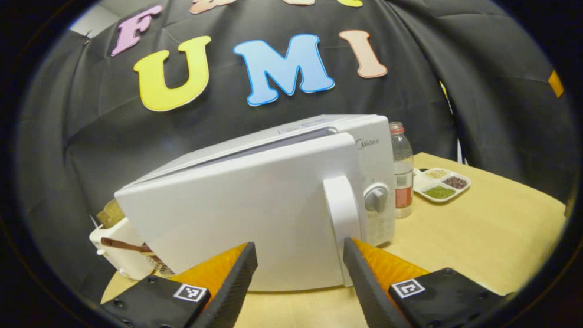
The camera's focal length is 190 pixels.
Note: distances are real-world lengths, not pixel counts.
* **distance from the spot at [243, 177] to the spot at [316, 26]:** 916 millimetres
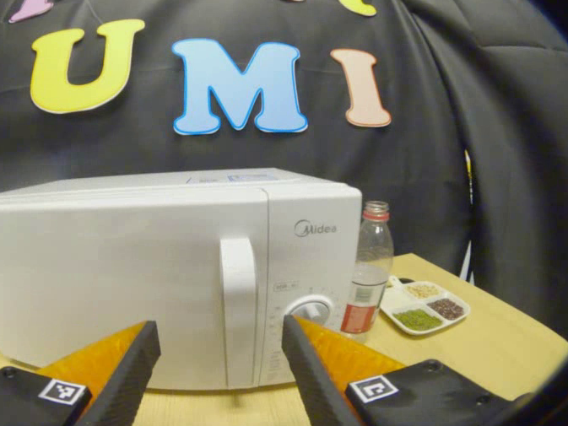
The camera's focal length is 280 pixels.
* **distance from the spot at [180, 380] to the spot at [160, 5]:** 1010 millimetres
